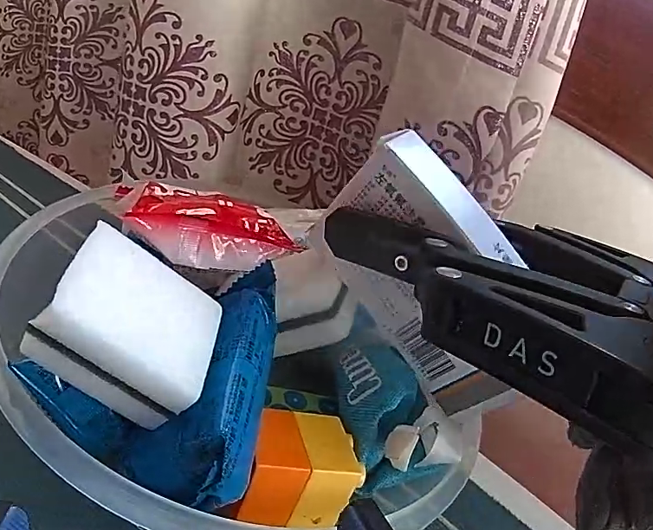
Query: depth of point (22, 419)
In mm, please.
Result: 137
Query: how far away is point (95, 212) from the camera in this shot
In mm, please.
Result: 260
Query: What depth would a depth sensor at the camera report for point (634, 438)? In mm, please.
Result: 100
Query: Out of point (182, 409) and point (530, 146), which one is the farther away?
Result: point (530, 146)
Query: Which is the more faraway one, point (352, 391) or point (114, 315)?
Result: point (352, 391)
Query: Tell me the distance between point (22, 419) and point (352, 391). In mm, please.
Result: 123
Query: Distance of point (95, 212) relative to point (530, 146)? In mm, please.
Result: 231
